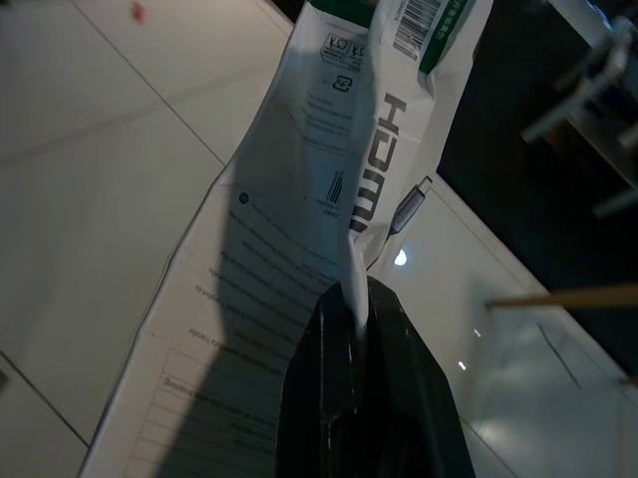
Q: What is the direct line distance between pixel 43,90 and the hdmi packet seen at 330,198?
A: 99 centimeters
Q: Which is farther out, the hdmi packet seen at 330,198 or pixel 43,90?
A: pixel 43,90
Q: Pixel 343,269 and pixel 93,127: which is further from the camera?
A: pixel 93,127
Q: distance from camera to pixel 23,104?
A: 83 centimeters
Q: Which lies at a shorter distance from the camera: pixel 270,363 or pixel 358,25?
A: pixel 270,363
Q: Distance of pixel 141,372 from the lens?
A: 9 centimeters
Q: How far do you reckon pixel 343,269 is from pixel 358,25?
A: 10 centimeters
